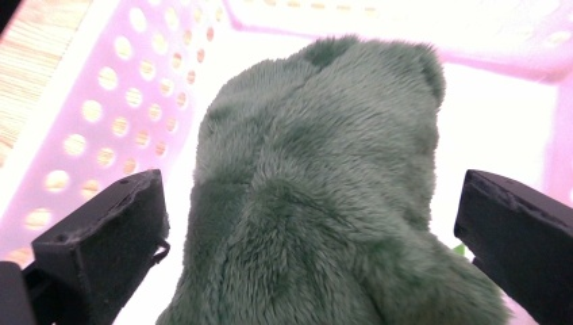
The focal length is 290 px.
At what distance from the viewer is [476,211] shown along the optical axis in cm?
8.0

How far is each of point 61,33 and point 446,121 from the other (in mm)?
298

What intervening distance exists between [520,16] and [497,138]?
57 millimetres

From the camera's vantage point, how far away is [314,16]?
17.2 cm

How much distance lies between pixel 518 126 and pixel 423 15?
0.075 m

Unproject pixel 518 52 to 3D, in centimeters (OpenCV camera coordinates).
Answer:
(12.1, -5.8, 15.2)

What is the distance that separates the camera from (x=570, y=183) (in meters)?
0.129

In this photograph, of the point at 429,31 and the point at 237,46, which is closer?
the point at 429,31

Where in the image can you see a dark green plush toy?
[318,197]

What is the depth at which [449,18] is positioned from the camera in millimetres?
147

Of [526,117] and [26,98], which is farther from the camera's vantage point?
[26,98]

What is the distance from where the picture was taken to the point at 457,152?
15.3 centimetres

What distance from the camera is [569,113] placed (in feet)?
0.460

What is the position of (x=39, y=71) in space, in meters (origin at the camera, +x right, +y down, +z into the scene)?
(-0.197, -0.074, 0.233)

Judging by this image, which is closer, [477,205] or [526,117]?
[477,205]

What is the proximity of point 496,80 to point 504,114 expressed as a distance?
2.0 centimetres

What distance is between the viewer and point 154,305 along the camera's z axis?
157 mm

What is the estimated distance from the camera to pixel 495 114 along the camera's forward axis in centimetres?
15.4
